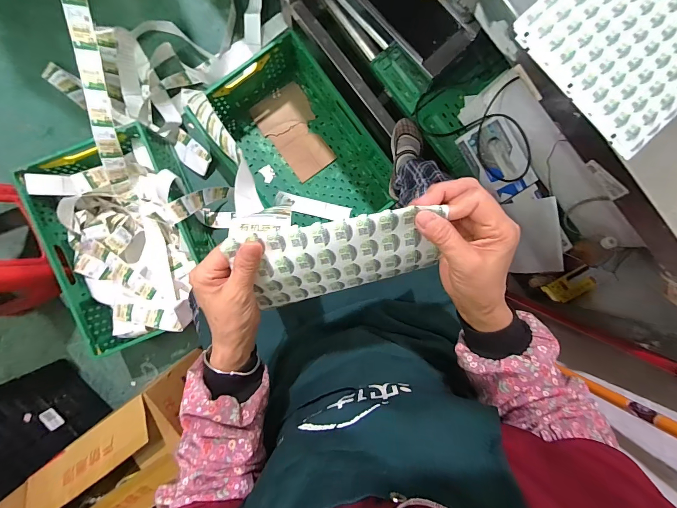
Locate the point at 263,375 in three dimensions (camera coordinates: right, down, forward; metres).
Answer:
(-0.086, 0.139, 0.367)

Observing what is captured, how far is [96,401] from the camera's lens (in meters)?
1.09

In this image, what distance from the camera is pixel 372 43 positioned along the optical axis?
964 millimetres

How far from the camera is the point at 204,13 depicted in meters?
1.10

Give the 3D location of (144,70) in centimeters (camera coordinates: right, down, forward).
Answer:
(-65.5, -62.0, 107.4)

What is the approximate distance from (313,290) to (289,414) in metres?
0.20

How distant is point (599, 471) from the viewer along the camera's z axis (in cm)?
25.5

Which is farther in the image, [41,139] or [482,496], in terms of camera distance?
[41,139]

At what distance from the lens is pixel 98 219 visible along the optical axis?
3.261 feet

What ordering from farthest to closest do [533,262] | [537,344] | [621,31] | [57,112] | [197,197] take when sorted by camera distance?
[57,112] → [197,197] → [533,262] → [621,31] → [537,344]

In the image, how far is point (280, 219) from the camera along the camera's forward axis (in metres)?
0.34

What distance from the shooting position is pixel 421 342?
1.661 feet

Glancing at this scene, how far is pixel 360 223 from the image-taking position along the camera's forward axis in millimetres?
273

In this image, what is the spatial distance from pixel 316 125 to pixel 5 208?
1.15m

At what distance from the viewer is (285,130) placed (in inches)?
44.67

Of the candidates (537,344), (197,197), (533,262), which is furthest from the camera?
(197,197)

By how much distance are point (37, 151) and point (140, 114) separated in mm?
427

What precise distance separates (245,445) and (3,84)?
151.5 cm

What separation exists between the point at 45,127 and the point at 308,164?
3.096ft

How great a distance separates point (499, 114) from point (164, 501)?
1063 millimetres

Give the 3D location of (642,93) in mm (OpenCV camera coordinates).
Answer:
(362, -192, 382)

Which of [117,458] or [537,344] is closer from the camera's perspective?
[537,344]
